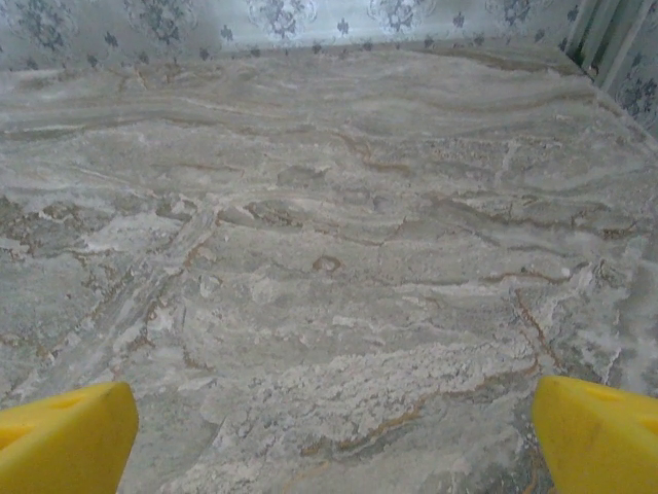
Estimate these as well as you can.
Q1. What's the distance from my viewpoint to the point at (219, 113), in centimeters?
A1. It's 32.4 centimeters away.

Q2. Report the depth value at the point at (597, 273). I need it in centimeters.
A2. Roughly 20.6 centimeters from the viewpoint.

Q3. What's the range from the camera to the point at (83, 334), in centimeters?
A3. That's 19.2 centimeters.

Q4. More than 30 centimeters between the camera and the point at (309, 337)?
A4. no

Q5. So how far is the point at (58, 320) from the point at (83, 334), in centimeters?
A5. Around 1.9 centimeters.

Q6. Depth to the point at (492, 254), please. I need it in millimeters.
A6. 217 millimeters, roughly.

